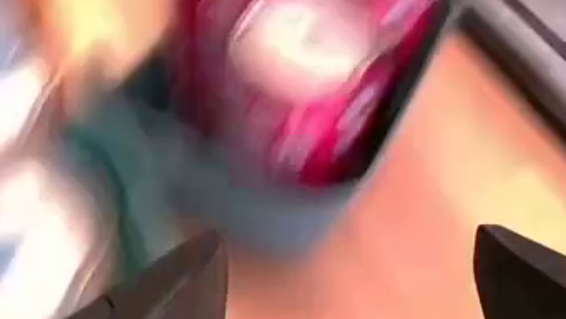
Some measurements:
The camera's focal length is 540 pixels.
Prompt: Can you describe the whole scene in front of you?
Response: The view is very blurry, as if the camera is moving. A grey-edged container holding something pink-red and white sits near the top centre, with an orange-tan surface to its right and whitish and teal shapes to its left. Two dark gripper fingers poke in at the bottom of the view.

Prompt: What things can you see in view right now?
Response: I can see a grey-edged container with pink-red and white contents, an orange-tan surface, blurry white and teal shapes on the left, and two dark gripper fingers.

Prompt: I want to know how far the spot at (291,70) is from the camera. Round it.
Response: Around 20 cm

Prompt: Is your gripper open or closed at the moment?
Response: It is open.

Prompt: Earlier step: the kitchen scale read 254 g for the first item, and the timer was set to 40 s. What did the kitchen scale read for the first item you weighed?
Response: The kitchen scale read 254 g for the first item.

